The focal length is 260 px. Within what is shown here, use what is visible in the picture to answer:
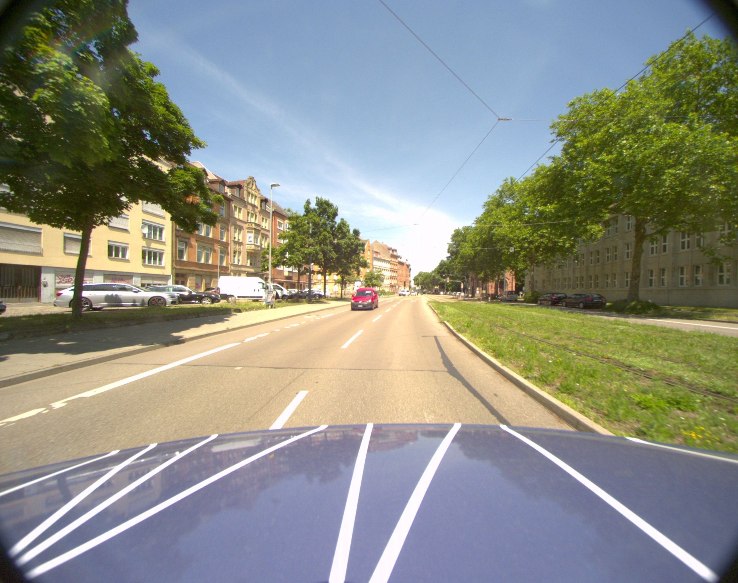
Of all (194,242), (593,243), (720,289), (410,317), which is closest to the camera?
(410,317)

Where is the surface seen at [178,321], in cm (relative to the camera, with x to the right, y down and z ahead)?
(-826, 118, 1114)

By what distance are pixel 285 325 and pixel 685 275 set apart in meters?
36.7

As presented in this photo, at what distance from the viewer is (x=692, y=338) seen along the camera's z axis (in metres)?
8.10

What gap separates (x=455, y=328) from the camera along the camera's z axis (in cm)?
951

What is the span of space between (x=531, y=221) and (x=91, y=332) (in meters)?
39.9

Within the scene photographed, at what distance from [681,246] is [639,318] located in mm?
19736

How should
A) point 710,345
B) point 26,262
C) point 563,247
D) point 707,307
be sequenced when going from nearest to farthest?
point 710,345
point 26,262
point 707,307
point 563,247

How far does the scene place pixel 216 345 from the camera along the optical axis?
827cm

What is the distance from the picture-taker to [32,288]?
739 inches

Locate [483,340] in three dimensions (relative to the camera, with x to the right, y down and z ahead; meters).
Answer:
(3.08, 1.25, 7.06)

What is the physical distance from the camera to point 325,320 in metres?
14.2

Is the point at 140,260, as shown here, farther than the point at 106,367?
Yes

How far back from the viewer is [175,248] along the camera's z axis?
1173 inches

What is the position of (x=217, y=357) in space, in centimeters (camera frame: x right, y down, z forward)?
(-396, 162, 670)

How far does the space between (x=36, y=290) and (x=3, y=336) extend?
19438mm

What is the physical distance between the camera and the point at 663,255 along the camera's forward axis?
27039 mm

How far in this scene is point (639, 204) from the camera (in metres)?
13.8

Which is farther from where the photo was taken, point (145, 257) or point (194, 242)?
point (194, 242)

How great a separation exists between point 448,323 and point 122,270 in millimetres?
29965

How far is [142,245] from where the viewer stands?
26.2 meters

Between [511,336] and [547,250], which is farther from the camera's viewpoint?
[547,250]

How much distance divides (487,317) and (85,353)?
1494cm
